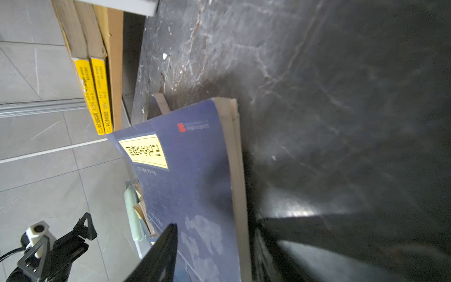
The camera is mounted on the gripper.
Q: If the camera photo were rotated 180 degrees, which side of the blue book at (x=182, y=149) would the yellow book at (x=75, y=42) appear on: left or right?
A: right
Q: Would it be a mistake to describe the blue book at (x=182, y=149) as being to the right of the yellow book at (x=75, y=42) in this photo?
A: no
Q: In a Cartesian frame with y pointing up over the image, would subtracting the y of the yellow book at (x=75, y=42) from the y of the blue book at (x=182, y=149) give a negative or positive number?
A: negative
